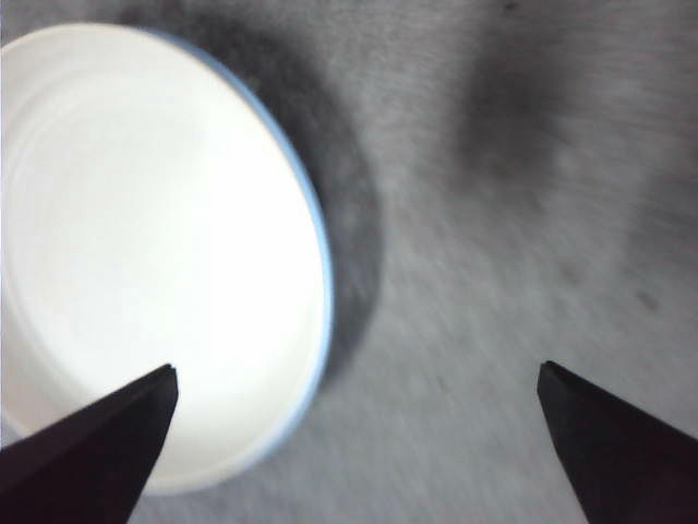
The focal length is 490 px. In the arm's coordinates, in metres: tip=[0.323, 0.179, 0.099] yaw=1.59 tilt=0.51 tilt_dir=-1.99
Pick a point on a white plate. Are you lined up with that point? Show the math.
White plate: at (164, 234)
Spot straight below the gripper: (445, 312)
Offset right in the image ≈ -0.121 m
Offset up in the image ≈ 0.024 m
Image right, in the arm's axes = (cos(yaw), sin(yaw)) = (cos(1.59), sin(1.59)) = (-0.019, 1.000)
Image up, in the arm's axes = (-sin(yaw), cos(yaw)) = (-1.000, -0.019)
Move = offset right × image right + offset up × image up = -0.121 × (-0.019, 1.000) + 0.024 × (-1.000, -0.019) = (-0.022, -0.121) m
Target = tip + move = (0.323, 0.179) + (-0.022, -0.121) = (0.301, 0.058) m
Length of the move = √((-0.022)² + (-0.121)²) = 0.123 m
Lined up (within 0.02 m)? 0.123 ≥ 0.02, so no
